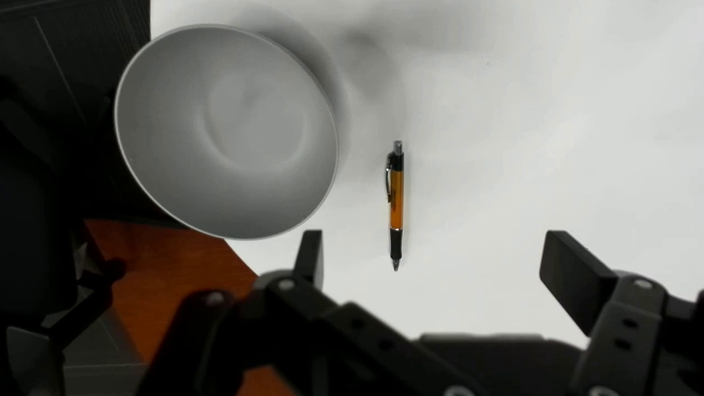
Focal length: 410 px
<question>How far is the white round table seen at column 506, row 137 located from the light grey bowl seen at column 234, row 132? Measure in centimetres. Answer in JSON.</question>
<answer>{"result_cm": 24.0}</answer>
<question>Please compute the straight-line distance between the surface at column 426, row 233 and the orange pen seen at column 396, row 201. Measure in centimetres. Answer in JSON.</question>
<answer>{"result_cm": 5.3}</answer>
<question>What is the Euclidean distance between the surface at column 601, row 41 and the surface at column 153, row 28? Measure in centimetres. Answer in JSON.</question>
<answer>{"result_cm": 35.3}</answer>
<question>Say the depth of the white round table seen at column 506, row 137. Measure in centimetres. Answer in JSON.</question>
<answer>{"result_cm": 35.6}</answer>
